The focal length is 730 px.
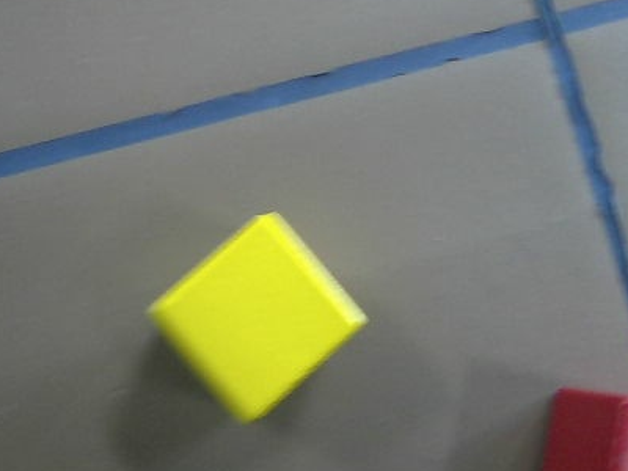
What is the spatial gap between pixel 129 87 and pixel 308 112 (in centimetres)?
7.3

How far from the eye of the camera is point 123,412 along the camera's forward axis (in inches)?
10.76

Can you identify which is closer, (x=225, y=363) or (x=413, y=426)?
(x=225, y=363)

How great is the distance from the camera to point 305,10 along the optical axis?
0.312 meters

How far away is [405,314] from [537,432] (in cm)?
7.2

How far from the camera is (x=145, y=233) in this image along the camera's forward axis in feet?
0.939

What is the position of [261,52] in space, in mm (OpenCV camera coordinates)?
(-22, -75, 306)

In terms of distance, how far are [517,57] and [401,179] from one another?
75mm

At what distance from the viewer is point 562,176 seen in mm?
317

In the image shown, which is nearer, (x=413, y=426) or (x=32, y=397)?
(x=32, y=397)

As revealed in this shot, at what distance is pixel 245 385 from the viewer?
0.767 ft

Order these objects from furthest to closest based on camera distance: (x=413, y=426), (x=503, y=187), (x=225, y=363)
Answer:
(x=503, y=187), (x=413, y=426), (x=225, y=363)

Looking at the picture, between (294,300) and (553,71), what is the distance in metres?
0.165

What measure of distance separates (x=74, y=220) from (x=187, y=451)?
100 mm

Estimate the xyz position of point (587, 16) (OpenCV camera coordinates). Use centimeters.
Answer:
(11.8, -9.5, 33.1)

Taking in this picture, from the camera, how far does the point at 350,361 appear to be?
0.952 feet

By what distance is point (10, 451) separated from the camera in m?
0.264

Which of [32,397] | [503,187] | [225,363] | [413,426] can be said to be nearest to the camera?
[225,363]

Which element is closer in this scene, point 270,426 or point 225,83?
point 270,426

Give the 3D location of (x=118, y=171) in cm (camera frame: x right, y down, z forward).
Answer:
(-7.8, -2.5, 28.8)

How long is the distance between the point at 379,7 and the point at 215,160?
9.6 cm

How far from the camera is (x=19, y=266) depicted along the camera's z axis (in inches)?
10.88

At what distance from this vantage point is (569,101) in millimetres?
324
